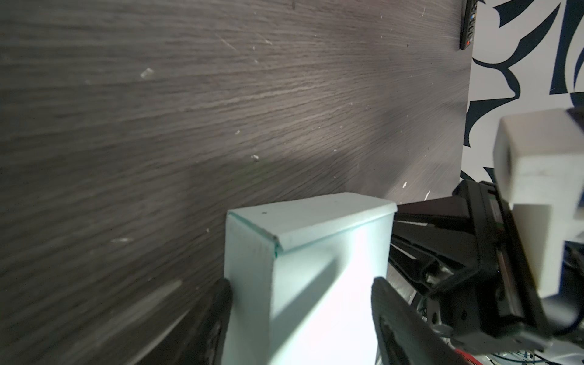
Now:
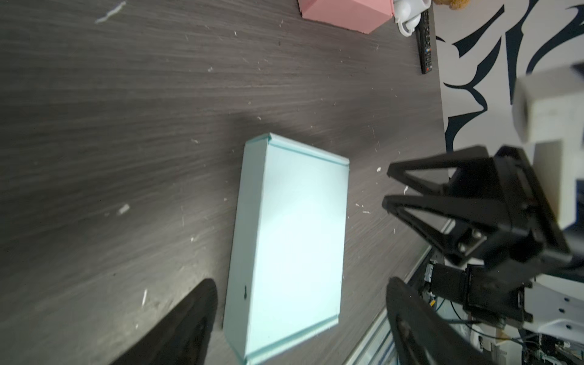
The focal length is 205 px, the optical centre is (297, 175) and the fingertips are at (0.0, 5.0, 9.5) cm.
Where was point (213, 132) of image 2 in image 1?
[165, 208]
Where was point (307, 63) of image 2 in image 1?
[336, 43]
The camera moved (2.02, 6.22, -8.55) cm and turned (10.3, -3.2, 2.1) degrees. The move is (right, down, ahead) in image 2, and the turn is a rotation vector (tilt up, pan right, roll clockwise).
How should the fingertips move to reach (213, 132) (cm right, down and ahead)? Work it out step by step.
In image 1: (165, 208)
Lens distortion: small
With the camera's turn undone = (165, 208) rotated by (-10.3, 3.2, -2.1) degrees = (177, 250)
Parallax in y = 250 - 132 = 118 px
Pixels from centre = 250 - 175 = 75 px
Depth = (focal length * move down - pixels from centre * move ahead) / parallax = (205 * 6.22 - 75 * (-8.55)) / 118 = (1275.1 - (-641.25)) / 118 = 1916.35 / 118 = 16.2 cm
Right of the camera ≈ -6.7 cm
Down from the camera ≈ -3.2 cm
Offset = (right, down, depth) - fingertips = (-6.7, -3.2, 16.2) - (0.0, 5.0, 9.5) = (-6.7, -8.2, 6.7) cm
Is that point where the fingertips would close? no
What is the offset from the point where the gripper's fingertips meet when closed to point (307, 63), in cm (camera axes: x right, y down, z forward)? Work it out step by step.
In image 1: (336, 43)
Lens distortion: small
With the camera's turn undone = (336, 43) rotated by (-10.3, 3.2, -2.1) degrees = (340, 88)
Parallax in x = 340 - 307 = 33 px
Pixels from centre = 340 - 297 = 43 px
Depth = (focal length * move right - pixels from centre * move ahead) / parallax = (205 * 2.02 - 43 * (-8.55)) / 33 = (414.1 - (-367.65)) / 33 = 781.75 / 33 = 23.7 cm
Right of the camera ≈ 1.2 cm
Down from the camera ≈ -12.2 cm
Offset = (right, down, depth) - fingertips = (1.2, -12.2, 23.7) - (0.0, 5.0, 9.5) = (1.2, -17.2, 14.2) cm
Is that point where the fingertips would close? no
